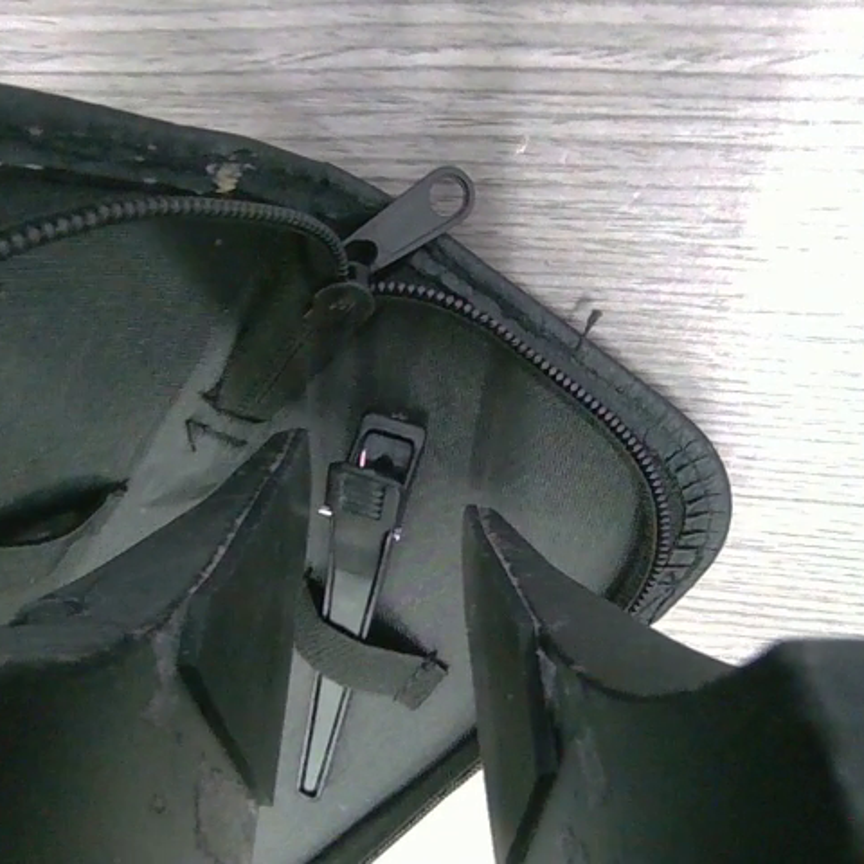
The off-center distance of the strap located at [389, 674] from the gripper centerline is 0.1 inches right.
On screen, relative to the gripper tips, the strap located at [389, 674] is lower.
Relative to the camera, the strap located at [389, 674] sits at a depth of 7.2 inches.
